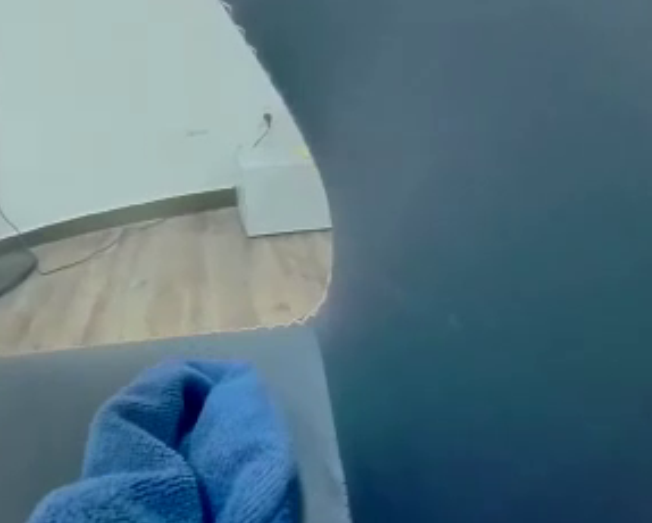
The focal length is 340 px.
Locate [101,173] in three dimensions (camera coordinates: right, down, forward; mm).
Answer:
(-910, -442, 1324)

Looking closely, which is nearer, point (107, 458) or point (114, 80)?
point (107, 458)

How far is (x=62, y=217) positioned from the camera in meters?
1.330

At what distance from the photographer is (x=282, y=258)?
1.196m

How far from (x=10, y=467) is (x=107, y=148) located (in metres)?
1.498

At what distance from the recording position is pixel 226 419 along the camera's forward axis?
0.305 ft

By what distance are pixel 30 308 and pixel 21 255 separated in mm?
466

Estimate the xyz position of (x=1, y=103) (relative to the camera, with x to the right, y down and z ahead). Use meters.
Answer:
(-1.182, -0.775, 1.029)

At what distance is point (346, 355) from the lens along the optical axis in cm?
16.6

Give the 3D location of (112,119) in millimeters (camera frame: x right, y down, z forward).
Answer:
(-783, -630, 1247)

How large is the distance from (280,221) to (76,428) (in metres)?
1.188

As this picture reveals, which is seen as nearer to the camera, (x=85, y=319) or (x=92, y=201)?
(x=85, y=319)

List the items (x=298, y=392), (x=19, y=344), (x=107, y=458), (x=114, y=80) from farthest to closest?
1. (x=114, y=80)
2. (x=19, y=344)
3. (x=298, y=392)
4. (x=107, y=458)

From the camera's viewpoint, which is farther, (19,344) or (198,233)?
(198,233)

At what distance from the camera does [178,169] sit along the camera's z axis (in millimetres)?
1438

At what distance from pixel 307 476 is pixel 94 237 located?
5.204 ft

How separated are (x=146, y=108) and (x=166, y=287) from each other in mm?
777

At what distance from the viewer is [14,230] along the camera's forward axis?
4.113ft

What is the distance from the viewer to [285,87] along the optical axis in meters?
0.158

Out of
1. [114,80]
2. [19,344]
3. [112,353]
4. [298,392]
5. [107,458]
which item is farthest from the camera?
[114,80]

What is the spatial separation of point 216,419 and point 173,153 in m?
1.520

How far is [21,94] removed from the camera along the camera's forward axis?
1.053 m

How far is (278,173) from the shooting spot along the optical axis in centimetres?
122.2
